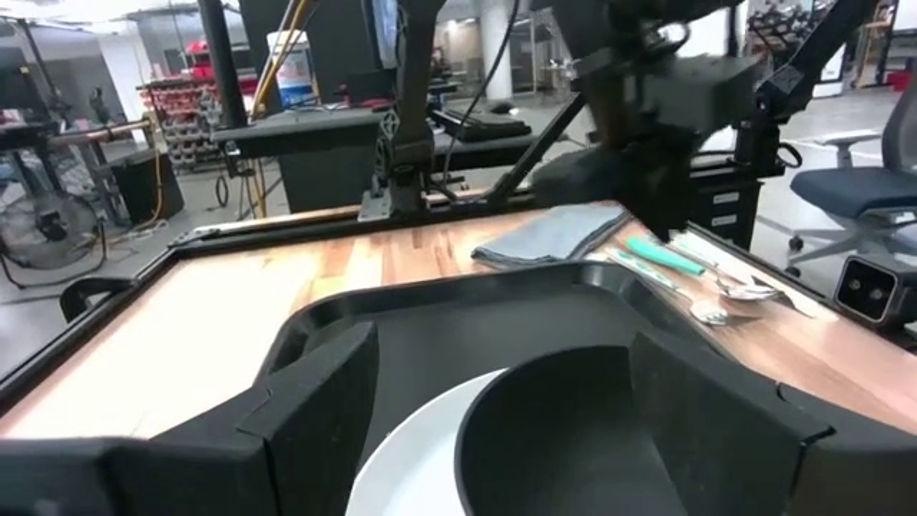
- left/right shift for the plate at [406, 479]: Left by 43 mm.
- gripper lateral delta to the tray at [469, 324]: Left by 5 mm.
- wrist cam up-down from the tool axis to the plate at [406, 479]: Down by 153 mm.
- the plate at [406, 479] forward distance from tips along the gripper's axis: 110 mm.
- fingertip approach offset of the tray at [469, 324]: 309 mm.
